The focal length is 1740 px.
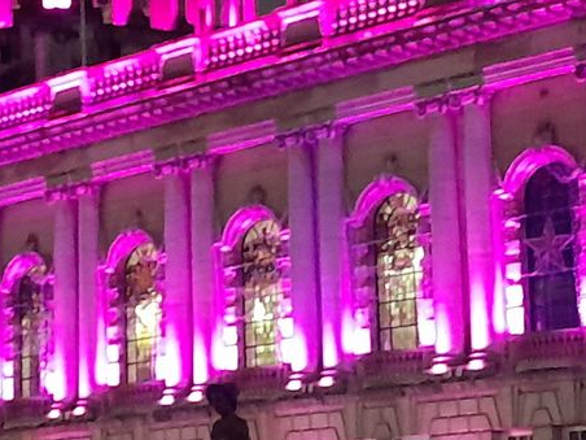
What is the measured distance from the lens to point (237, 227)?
145ft

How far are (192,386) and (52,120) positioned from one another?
29.8 feet

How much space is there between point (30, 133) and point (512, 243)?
15.7 m

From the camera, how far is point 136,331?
4653 centimetres

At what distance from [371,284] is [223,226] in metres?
4.96

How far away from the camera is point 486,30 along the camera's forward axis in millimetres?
38914

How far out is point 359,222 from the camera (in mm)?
41748

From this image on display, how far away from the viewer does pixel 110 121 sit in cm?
4637

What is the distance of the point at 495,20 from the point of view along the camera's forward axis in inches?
1519

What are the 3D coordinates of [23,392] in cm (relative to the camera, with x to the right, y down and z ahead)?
(-756, 485, 4860)

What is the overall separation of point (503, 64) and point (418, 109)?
2.54m

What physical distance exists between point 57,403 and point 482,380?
1413 centimetres

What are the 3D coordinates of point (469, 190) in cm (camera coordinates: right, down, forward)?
(395, -67, 3923)

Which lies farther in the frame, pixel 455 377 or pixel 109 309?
pixel 109 309

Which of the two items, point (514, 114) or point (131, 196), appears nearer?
point (514, 114)

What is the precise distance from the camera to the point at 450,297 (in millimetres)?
39017

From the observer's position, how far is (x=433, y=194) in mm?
39873

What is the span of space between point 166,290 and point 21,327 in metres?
6.07

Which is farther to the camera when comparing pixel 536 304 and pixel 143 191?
pixel 143 191

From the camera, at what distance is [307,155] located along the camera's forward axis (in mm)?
42733

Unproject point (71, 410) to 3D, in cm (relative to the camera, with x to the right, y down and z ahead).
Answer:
(-593, 512, 4650)
